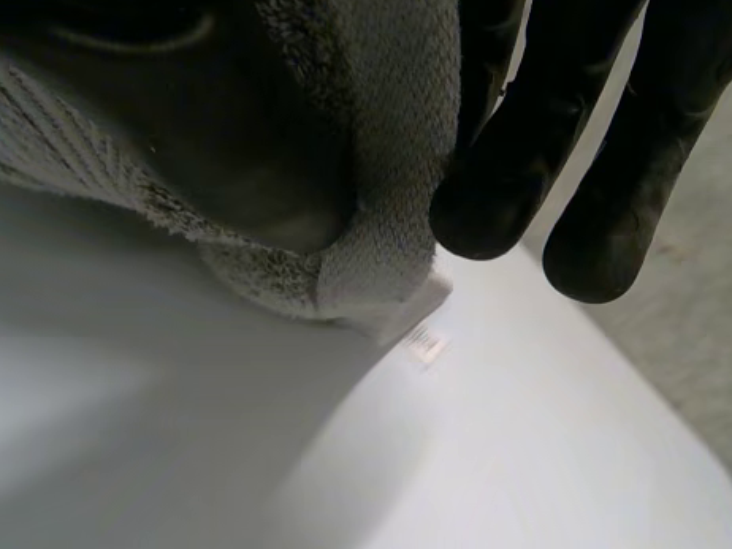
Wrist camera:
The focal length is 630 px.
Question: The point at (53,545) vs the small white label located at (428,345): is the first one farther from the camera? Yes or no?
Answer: no

